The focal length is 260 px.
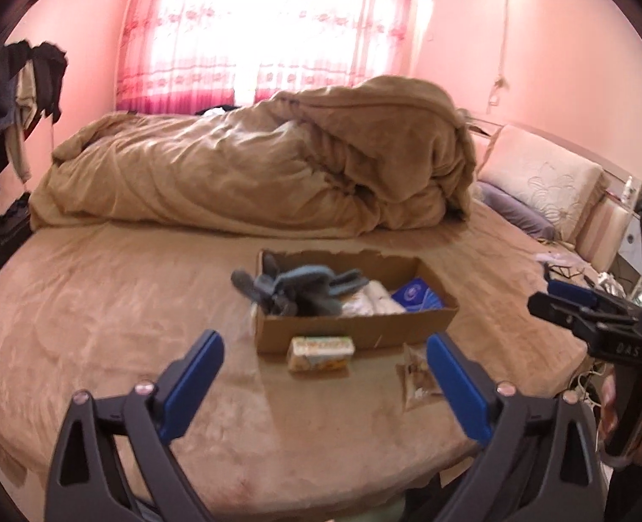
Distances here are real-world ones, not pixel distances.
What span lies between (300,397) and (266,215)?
0.350 meters

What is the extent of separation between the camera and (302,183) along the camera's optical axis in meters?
0.489

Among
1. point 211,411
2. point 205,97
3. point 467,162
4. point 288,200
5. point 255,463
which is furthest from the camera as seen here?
point 205,97

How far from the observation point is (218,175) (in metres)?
0.458

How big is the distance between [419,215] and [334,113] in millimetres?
352

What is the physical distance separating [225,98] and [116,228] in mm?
2376

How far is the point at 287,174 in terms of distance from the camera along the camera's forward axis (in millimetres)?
475

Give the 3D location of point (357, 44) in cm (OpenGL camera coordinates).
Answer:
(39.2, 238.5, -210.1)

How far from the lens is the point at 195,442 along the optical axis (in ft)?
0.601

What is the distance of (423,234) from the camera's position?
658mm

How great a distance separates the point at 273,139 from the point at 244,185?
0.373 feet

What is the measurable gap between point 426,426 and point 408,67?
3.399m

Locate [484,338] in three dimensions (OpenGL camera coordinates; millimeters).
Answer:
(266, -125, -349)

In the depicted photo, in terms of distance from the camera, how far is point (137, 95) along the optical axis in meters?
1.802

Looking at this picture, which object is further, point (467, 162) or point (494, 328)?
point (467, 162)

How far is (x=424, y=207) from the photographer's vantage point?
63.2cm

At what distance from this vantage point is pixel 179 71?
71.82 inches

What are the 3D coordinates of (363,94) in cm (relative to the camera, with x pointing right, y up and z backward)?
(7.5, 29.8, -39.3)

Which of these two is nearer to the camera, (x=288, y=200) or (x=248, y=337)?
(x=248, y=337)

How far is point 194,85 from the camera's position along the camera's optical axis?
6.446 ft

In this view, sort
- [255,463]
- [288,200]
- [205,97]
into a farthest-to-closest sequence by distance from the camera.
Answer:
[205,97], [288,200], [255,463]

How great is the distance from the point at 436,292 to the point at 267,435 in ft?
0.972
